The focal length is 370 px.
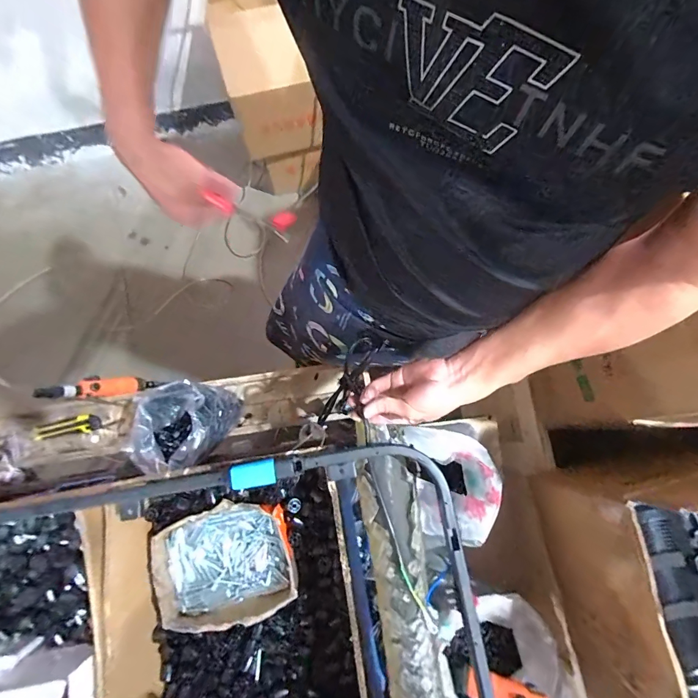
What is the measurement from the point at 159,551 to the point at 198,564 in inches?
2.63

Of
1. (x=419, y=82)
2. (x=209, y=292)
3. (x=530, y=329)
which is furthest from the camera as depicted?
(x=209, y=292)

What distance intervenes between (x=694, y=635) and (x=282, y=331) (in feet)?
3.00

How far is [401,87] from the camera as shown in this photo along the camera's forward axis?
216 millimetres

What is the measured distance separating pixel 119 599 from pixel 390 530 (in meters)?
0.38

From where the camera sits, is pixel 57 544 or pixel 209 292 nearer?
pixel 57 544

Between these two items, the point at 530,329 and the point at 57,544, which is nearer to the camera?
the point at 530,329

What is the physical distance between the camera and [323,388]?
85.8 cm

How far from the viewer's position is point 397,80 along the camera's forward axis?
21.4 cm

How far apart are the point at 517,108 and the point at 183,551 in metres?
0.71

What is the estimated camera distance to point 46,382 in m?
1.46

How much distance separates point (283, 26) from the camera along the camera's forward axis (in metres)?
1.02

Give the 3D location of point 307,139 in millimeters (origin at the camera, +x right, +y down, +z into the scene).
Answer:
(-142, -713, 1271)

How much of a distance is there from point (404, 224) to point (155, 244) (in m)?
1.55

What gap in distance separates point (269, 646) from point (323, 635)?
3.48 inches

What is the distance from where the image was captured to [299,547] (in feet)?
1.93

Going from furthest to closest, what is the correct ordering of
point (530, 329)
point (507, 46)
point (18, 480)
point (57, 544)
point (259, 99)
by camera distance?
point (259, 99), point (18, 480), point (57, 544), point (530, 329), point (507, 46)

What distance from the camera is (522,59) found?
0.580ft

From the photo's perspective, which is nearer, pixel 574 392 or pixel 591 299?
pixel 591 299

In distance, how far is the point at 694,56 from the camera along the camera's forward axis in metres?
0.14

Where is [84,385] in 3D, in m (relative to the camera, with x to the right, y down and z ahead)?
(-0.560, 0.077, 0.793)

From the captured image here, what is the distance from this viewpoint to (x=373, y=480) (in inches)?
20.15

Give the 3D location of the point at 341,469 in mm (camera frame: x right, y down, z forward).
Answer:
(-9, 156, 484)
